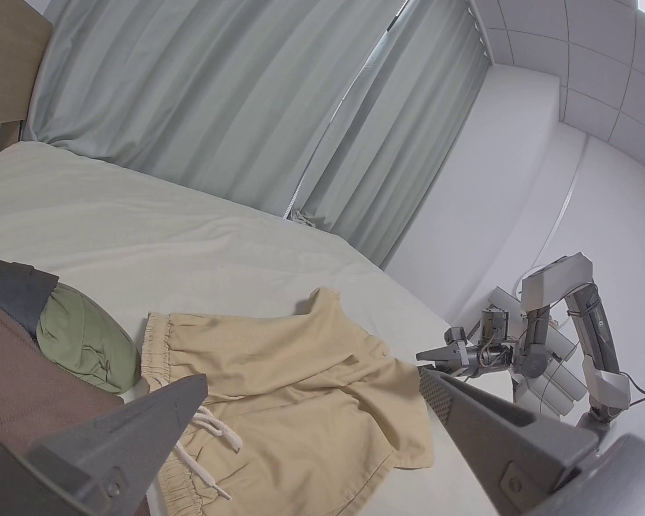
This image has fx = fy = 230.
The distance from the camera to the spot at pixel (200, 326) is 0.25 m.
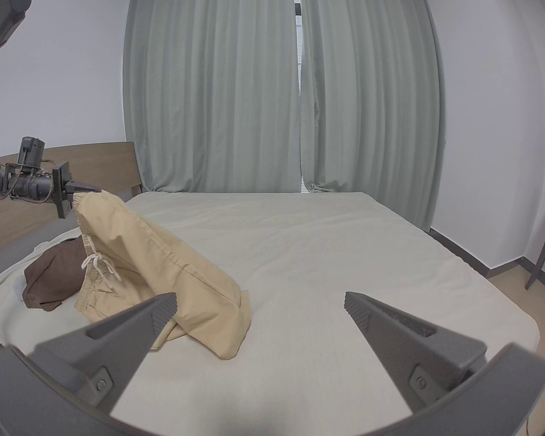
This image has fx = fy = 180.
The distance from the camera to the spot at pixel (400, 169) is 1.34 m.
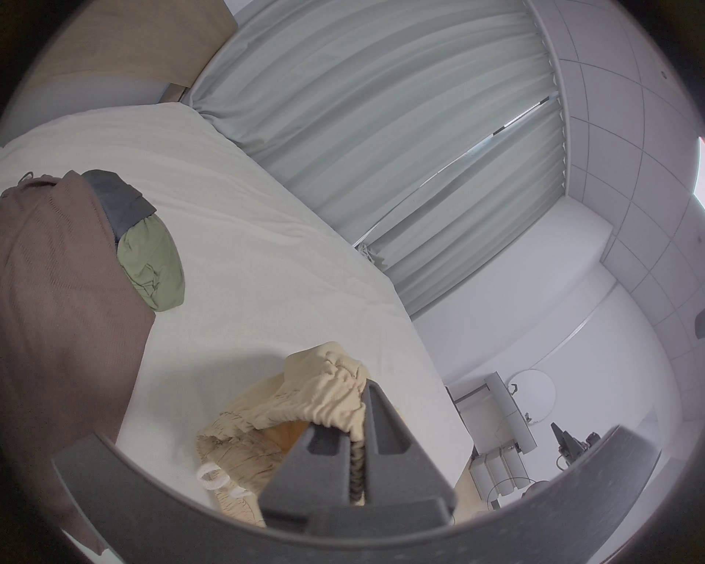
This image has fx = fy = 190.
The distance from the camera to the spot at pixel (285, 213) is 0.75 m.
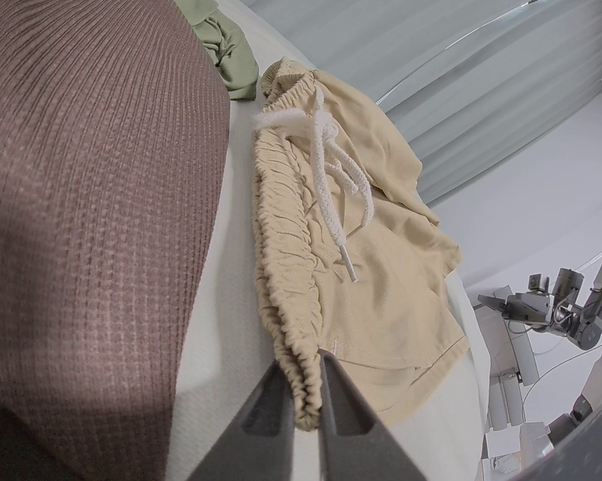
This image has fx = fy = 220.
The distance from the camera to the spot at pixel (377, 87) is 1.05 m.
